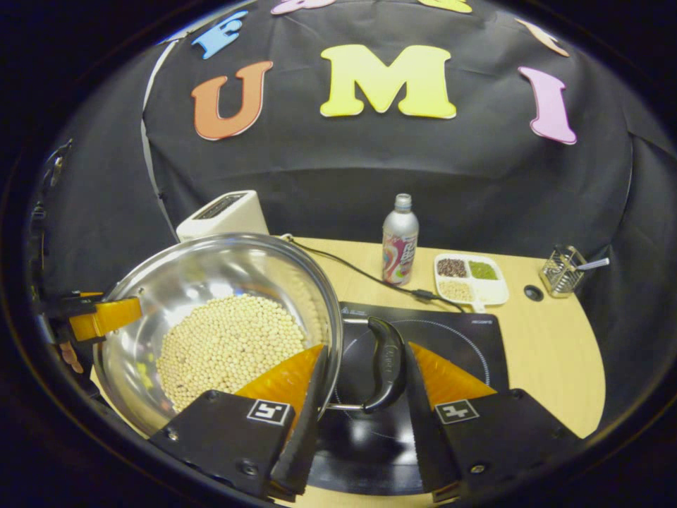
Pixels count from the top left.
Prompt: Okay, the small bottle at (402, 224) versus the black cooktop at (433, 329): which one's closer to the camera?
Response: The black cooktop

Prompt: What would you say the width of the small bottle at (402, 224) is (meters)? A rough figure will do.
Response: Around 0.06 meters

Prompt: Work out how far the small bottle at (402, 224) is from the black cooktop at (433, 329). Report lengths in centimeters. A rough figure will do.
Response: Around 20 centimeters

